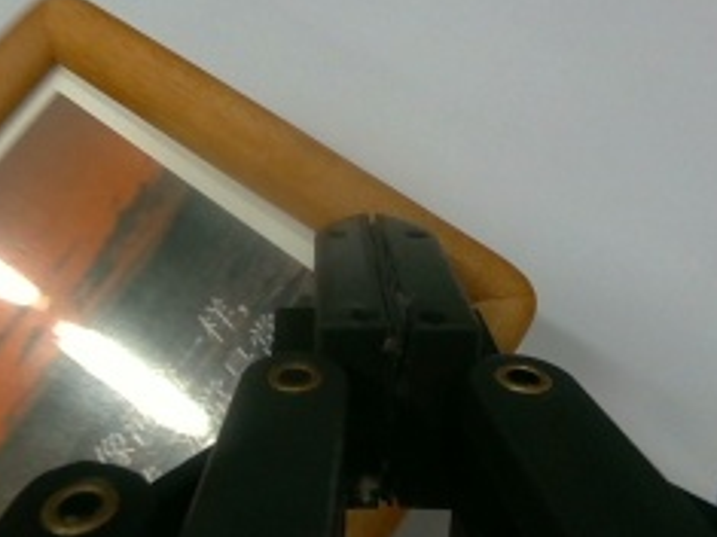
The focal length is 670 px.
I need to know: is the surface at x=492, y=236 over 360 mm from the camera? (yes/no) no
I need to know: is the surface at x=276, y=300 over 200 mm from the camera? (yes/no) no
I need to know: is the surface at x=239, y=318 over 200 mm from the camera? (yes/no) no
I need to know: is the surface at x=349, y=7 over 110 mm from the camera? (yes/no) yes
